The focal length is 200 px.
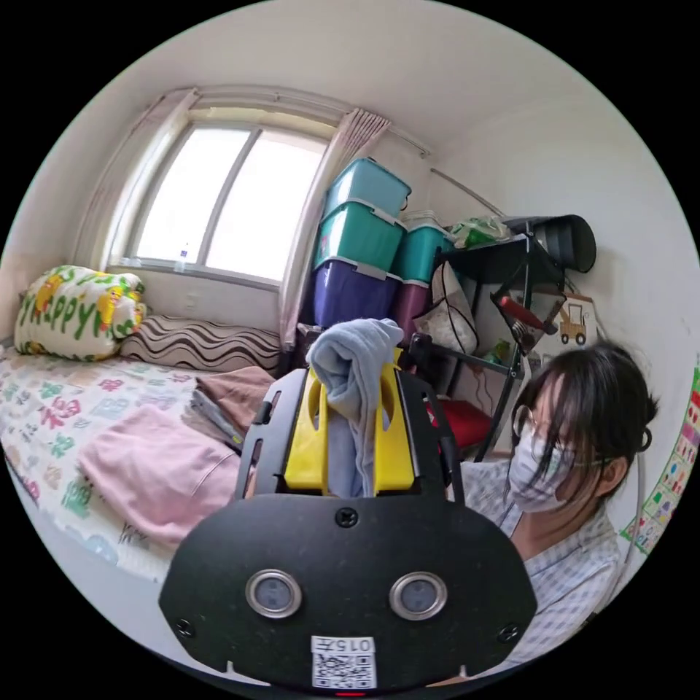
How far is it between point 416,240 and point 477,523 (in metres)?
1.257

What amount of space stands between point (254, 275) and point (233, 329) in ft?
1.631

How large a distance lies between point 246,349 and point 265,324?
0.338 m

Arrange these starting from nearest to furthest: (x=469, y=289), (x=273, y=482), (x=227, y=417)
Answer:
(x=273, y=482) → (x=227, y=417) → (x=469, y=289)

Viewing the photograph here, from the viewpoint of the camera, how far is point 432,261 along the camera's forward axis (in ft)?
3.295

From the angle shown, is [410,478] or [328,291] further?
[328,291]

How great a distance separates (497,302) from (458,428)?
27.60 inches

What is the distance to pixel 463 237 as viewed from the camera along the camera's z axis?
0.764 m

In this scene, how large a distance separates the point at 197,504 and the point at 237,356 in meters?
1.005

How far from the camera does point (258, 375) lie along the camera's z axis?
2.792 ft

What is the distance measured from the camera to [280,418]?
8.2cm

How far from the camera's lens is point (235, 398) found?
66.8 centimetres

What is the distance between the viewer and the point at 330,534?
4.1 cm

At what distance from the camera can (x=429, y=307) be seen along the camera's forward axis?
96.1 centimetres

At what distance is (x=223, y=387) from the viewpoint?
67.5 centimetres

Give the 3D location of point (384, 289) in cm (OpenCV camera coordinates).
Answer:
(17.3, -36.2, 105.9)

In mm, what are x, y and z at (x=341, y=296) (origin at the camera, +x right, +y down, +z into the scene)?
(-56, -312, 1024)

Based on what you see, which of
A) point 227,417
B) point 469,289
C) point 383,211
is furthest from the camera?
point 469,289

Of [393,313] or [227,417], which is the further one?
[393,313]

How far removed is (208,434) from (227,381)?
23.7 cm

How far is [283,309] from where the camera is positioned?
1342 millimetres

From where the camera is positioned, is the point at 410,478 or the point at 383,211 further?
the point at 383,211

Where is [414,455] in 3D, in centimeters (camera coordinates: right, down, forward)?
(2.3, 3.6, 6.9)
